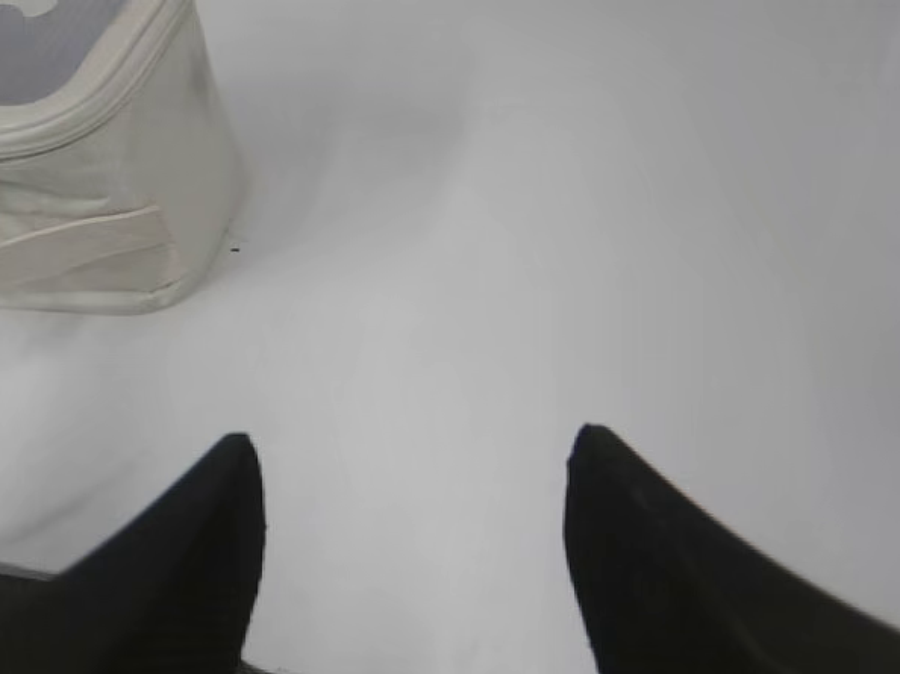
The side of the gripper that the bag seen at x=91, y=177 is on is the left.
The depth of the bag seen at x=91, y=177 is 31.7 centimetres.
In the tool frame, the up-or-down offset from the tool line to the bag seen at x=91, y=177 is 0.3 centimetres up.
